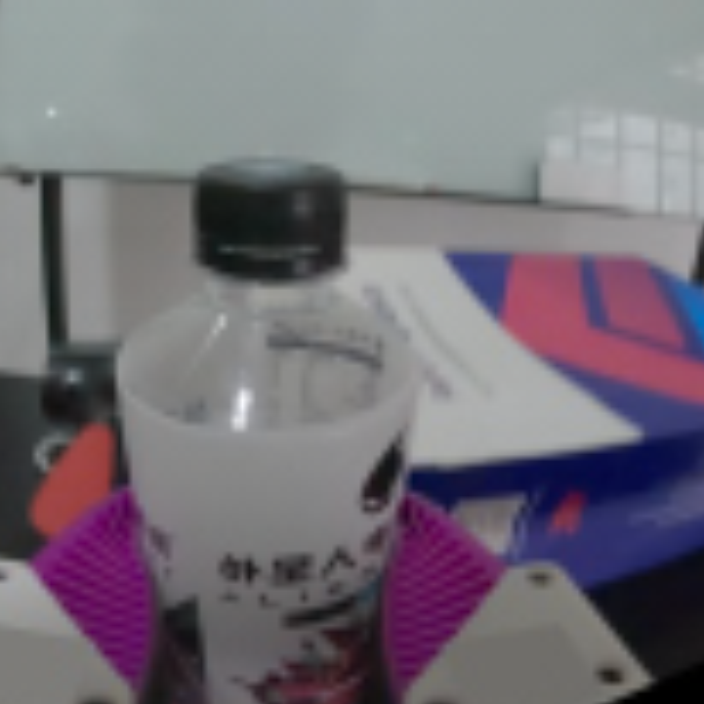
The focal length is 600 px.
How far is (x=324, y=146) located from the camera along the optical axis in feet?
2.18

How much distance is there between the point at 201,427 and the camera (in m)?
0.09

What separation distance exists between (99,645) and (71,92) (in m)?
0.68

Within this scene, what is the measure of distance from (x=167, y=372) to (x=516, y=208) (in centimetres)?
118.4

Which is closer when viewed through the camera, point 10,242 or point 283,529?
point 283,529

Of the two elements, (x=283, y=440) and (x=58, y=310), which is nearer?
(x=283, y=440)

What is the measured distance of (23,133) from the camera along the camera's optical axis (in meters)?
0.60

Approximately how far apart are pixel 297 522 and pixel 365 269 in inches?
14.81

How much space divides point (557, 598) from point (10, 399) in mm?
404

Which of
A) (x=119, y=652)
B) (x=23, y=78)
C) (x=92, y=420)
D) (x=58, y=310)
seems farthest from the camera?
(x=58, y=310)

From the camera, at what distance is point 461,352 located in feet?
1.20

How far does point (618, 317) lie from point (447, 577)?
13.86 inches

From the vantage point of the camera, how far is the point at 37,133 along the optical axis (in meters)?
0.60

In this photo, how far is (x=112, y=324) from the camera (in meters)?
1.16

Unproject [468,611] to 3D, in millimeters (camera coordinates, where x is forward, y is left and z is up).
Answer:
(104, -23, -50)

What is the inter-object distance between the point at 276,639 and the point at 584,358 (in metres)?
0.29

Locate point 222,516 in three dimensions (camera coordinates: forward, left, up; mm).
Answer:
(97, 21, -28)

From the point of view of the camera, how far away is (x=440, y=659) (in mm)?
89

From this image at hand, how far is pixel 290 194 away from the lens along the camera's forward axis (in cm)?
9.3

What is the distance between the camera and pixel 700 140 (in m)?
0.75

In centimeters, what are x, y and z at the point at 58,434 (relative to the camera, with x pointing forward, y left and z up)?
(36.7, 19.4, -6.2)

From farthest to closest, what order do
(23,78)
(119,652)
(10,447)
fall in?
(23,78), (10,447), (119,652)
